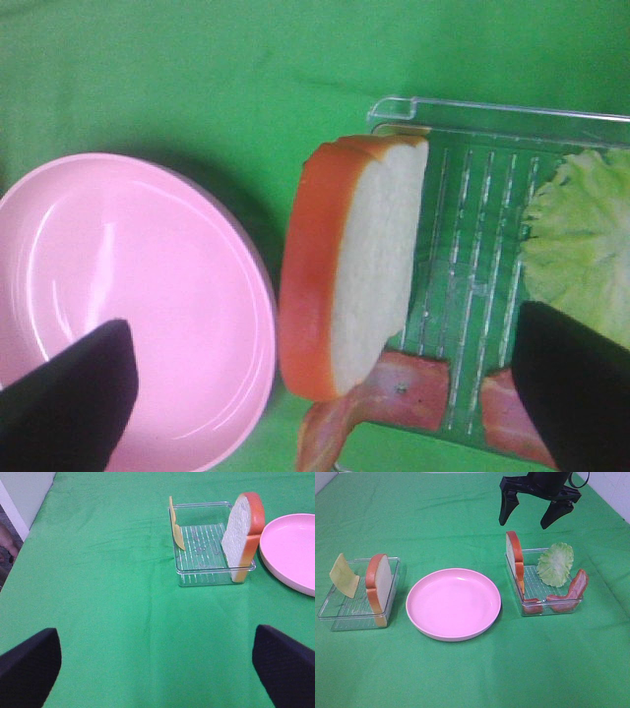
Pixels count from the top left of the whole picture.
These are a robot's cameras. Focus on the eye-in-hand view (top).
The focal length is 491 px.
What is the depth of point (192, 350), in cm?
31.6
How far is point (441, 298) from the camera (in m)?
0.278
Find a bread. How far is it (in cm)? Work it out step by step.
Pixel: (360, 260)
Edges: (330, 399), (364, 136)
Span in pixels = sqrt((364 - 330)**2 + (399 - 136)**2) = 265 px
True span ~ 9.3 cm
Depth = focal length * true span / span in pixels = 491 * 9.3 / 265 = 17.2 cm
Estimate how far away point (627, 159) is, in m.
0.205
